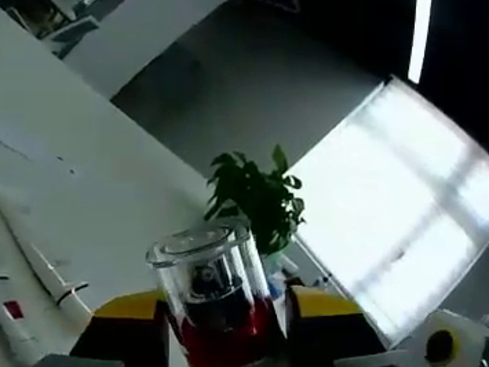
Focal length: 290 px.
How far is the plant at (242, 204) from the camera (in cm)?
95.7
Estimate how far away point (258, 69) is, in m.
3.266
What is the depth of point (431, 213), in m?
2.017
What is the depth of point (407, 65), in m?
2.343
